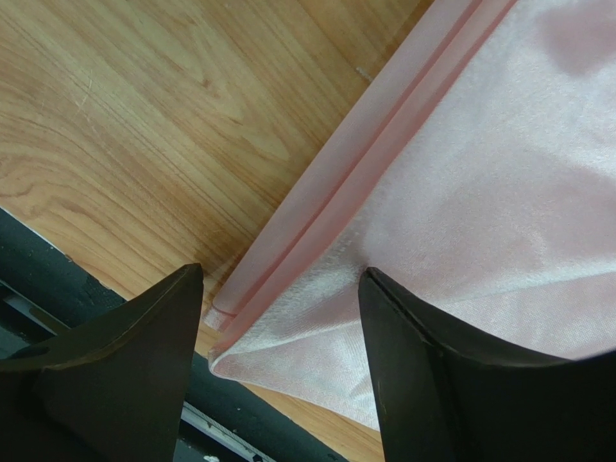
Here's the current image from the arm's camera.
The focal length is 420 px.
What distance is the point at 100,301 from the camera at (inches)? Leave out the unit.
6
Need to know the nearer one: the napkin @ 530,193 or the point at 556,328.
napkin @ 530,193
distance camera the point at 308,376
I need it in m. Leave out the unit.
0.17
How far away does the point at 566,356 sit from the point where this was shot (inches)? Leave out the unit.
7
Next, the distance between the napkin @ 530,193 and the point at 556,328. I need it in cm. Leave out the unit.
7
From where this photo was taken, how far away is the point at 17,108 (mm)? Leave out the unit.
124
